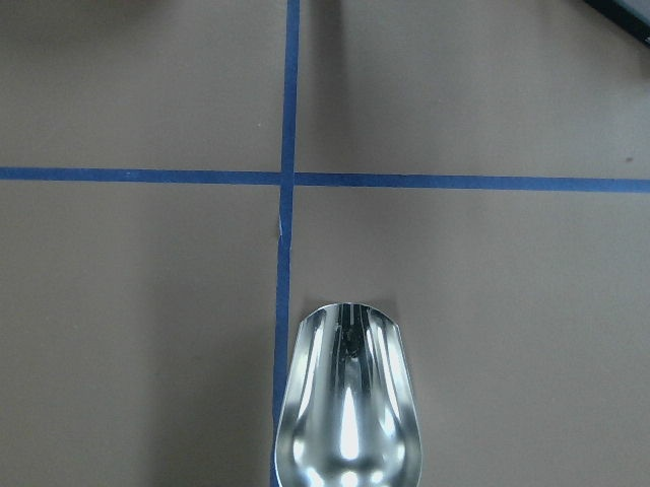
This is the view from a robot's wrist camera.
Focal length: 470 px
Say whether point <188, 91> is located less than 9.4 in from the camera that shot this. No
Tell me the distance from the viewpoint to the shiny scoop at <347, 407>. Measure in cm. Looks like 32.7 cm.
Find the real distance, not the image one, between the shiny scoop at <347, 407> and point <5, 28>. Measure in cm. I get 39.6 cm.
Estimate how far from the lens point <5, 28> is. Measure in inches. Point <5, 28> sits about 14.6 in away.
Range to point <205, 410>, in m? The camera is 0.352 m from point <205, 410>.
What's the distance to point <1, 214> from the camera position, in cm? About 36.3 cm.
